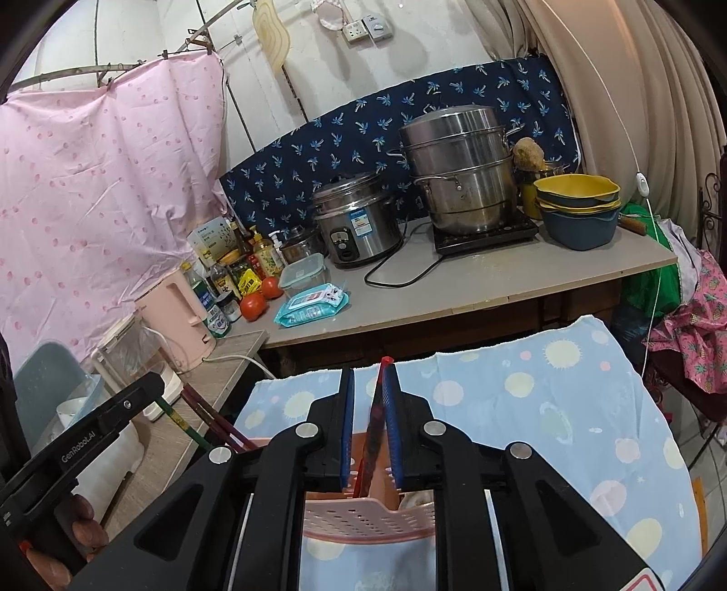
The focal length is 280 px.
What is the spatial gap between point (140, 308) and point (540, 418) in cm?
84.9

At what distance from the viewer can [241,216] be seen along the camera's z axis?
116.7 centimetres

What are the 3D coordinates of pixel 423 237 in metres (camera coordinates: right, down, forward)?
(0.193, -0.225, 0.906)

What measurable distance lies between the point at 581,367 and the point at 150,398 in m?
0.499

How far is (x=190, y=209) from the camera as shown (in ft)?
3.081

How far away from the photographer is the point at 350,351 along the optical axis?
735 millimetres

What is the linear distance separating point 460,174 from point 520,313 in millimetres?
368

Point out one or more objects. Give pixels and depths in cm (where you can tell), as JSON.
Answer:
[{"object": "red chopstick", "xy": [380, 409]}, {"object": "basket", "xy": [363, 518], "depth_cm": 18.8}]

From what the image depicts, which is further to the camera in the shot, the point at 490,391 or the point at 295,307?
the point at 295,307

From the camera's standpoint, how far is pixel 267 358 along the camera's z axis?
687 millimetres

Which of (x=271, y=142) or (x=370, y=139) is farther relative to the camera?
(x=271, y=142)

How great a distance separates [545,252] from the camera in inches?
22.43

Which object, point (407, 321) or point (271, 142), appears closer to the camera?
point (407, 321)

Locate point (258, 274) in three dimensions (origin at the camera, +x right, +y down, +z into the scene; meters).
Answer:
(-0.401, -0.118, 1.002)

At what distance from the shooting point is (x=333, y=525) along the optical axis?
0.206m

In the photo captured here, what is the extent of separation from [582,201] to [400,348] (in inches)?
22.33

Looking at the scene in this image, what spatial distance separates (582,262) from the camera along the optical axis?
48.3 centimetres

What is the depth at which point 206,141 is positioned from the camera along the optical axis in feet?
2.991
